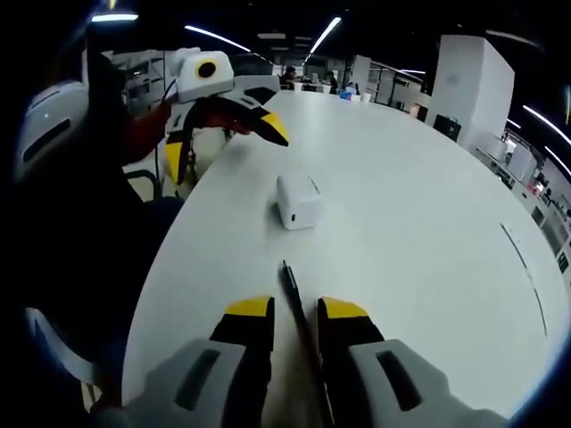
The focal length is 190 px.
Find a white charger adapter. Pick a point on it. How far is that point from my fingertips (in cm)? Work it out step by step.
Where the fingertips would meet: at (310, 293), depth: about 12.8 cm
White charger adapter: at (300, 204), depth: about 15.7 cm
Ahead = object depth - fingertip depth = 15.7 - 12.8 = 2.9 cm
Right of the fingertips: about -0.7 cm
Down from the fingertips: about -6.6 cm
Distance = sqrt(ahead^2 + right^2 + down^2) = sqrt(2.9^2 + (-0.7)^2 + (-6.6)^2) = 7.2 cm
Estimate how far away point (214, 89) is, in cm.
19.3
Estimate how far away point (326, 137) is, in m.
0.396
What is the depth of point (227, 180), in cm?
23.7
